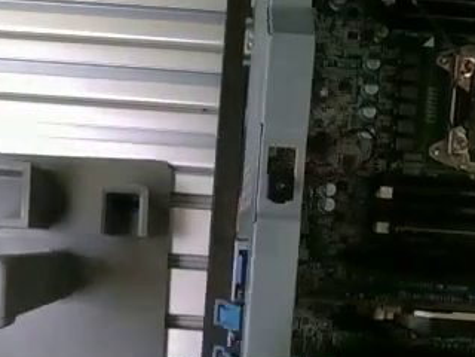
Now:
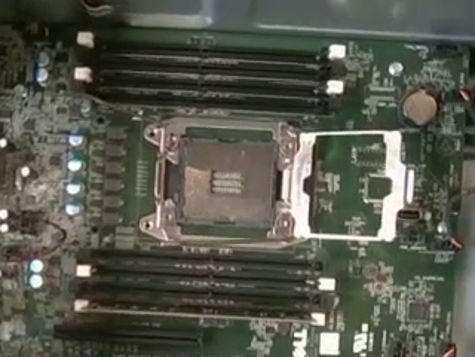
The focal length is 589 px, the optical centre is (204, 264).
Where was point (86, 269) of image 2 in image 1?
[389, 192]
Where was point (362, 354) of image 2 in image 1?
out of view
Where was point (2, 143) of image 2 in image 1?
hidden
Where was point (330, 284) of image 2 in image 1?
out of view
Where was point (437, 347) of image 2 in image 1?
out of view
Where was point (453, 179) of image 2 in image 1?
out of view
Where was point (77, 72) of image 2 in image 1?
out of view
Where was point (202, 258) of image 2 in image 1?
out of view
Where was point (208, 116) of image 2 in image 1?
out of view
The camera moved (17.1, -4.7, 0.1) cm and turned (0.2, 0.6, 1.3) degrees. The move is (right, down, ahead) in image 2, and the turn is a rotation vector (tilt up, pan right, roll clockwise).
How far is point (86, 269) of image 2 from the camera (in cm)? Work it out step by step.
Same point in image 1: (389, 192)
Lens distortion: small
Corrected for the turn = (389, 192) rotated by (-0.2, -0.6, -1.3) degrees = (381, 190)
Parallax in x = 381 − 86 = 295 px
Pixels from centre = 381 − 204 = 177 px
Depth = (focal length × move right − pixels from centre × move ahead) ÷ parallax = (589 × 17.1 − 177 × 0.1) ÷ 295 = (10071.9 − 17.7) ÷ 295 = 10054.2 ÷ 295 = 34.1 cm
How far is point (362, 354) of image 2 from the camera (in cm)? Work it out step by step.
Same point in image 1: out of view, so can't triangulate
Depth ≈ 36.4 cm
